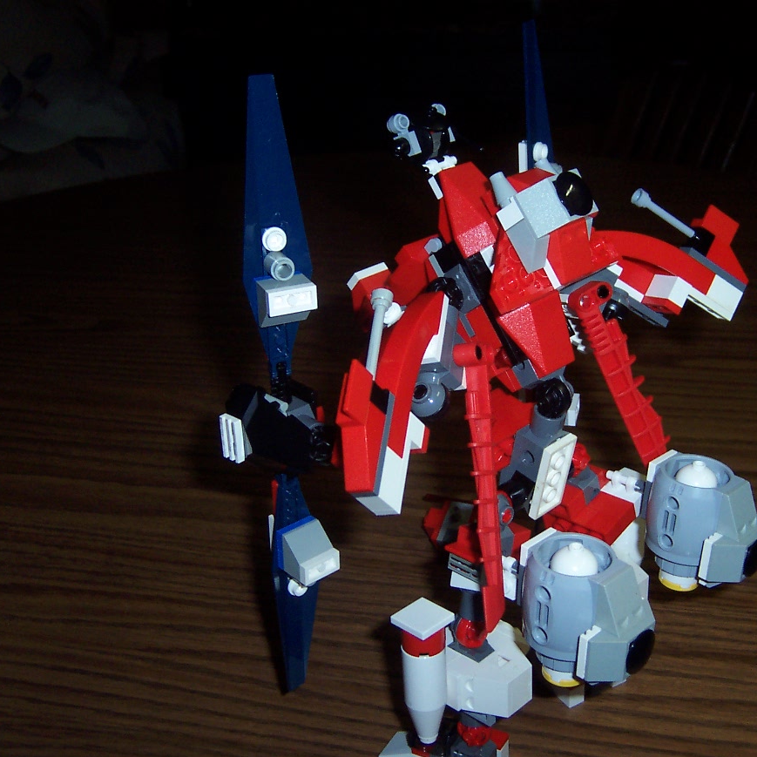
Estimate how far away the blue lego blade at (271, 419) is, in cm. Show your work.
Opposite edges: (247, 96), (309, 650)
Real size ≈ 19.6 cm
Size in pixels = √((309 - 247)² + (650 - 96)²) = 557 px
Focal length ≈ 1090 px
Distance = focal length · real size / size in pixels = 1090 · 19.6 / 557 = 38.4 cm
